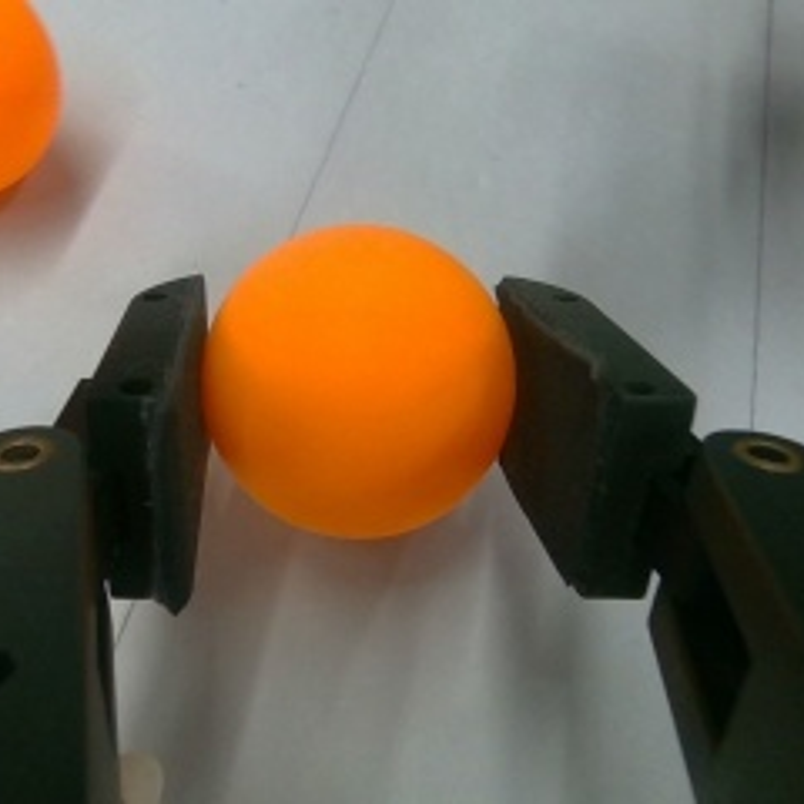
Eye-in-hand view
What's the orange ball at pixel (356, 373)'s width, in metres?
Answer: Around 0.034 m, I'd say.
